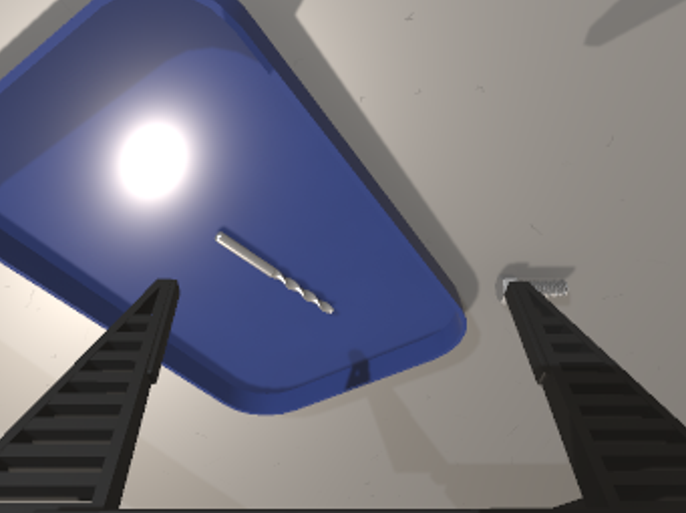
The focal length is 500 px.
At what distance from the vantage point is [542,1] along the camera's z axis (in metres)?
0.156

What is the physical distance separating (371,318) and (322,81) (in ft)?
0.432

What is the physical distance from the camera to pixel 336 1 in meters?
0.151

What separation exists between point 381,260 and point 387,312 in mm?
38

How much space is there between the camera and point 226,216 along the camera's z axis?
0.682 ft

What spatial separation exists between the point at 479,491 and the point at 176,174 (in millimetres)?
372

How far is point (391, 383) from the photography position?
312 millimetres

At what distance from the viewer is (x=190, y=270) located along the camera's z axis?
23.0 cm

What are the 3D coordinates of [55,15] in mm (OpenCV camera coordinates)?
(-92, -76, 149)

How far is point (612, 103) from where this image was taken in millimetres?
184

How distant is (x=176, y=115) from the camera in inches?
6.82

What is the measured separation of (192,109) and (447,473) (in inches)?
13.63

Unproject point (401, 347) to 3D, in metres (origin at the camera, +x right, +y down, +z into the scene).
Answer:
(0.031, 0.049, 0.280)

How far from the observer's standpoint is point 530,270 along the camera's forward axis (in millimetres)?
246
